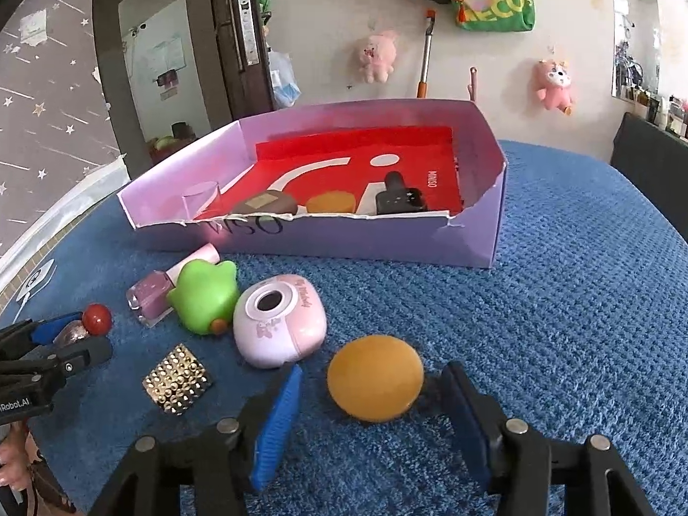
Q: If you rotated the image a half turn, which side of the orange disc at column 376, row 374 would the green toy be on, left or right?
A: right
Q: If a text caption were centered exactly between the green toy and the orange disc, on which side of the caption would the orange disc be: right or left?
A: right
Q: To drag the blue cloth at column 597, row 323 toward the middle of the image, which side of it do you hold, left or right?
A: left
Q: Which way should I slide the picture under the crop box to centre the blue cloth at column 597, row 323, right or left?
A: left
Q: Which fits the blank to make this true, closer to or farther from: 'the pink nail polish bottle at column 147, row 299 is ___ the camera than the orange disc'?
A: farther from
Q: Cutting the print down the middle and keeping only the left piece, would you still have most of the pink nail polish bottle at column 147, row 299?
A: yes
